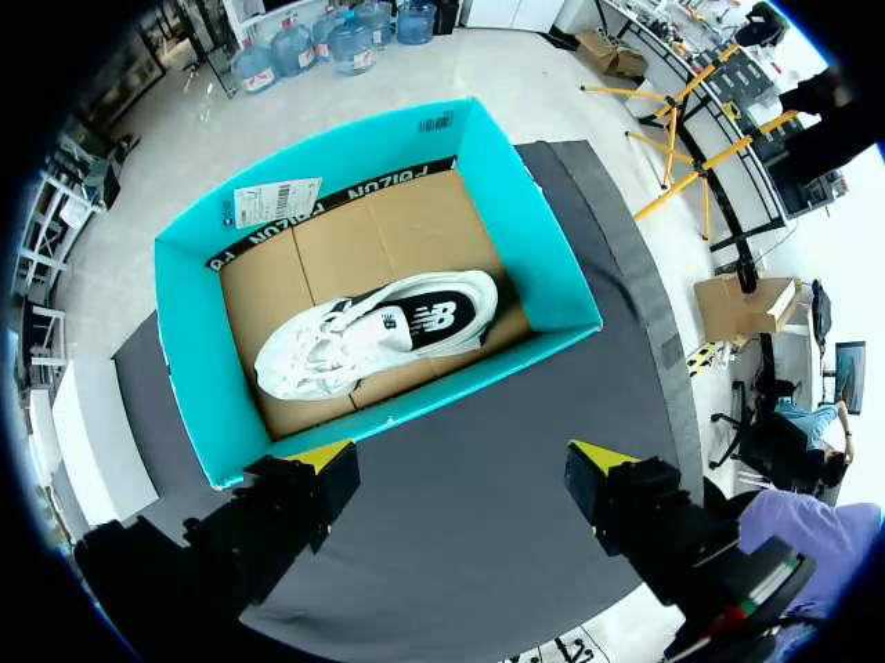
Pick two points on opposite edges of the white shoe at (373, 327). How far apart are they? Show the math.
Real size ~ 7.6 cm
Opposite edges: (363, 294), (387, 368)
Size in pixels = sqrt((387 - 363)**2 + (368 - 294)**2) = 78 px
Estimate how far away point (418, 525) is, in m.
0.349
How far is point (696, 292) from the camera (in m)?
1.408
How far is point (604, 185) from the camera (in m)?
0.437
